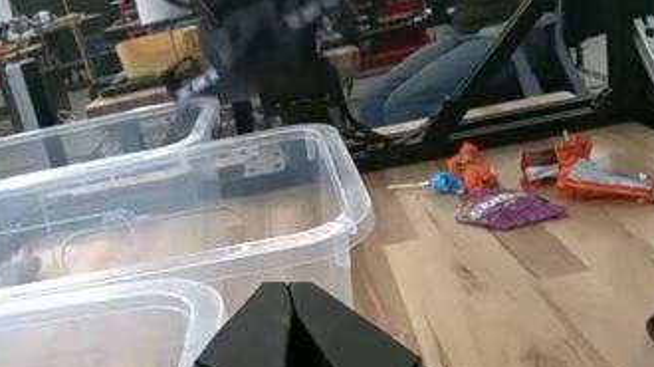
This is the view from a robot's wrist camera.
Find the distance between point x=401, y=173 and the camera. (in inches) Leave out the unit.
29.6
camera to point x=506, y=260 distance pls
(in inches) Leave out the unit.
20.5
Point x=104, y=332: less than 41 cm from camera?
yes
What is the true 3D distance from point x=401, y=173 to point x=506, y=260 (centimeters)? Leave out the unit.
24.9
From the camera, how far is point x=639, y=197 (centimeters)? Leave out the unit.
58.0
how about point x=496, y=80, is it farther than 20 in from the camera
yes
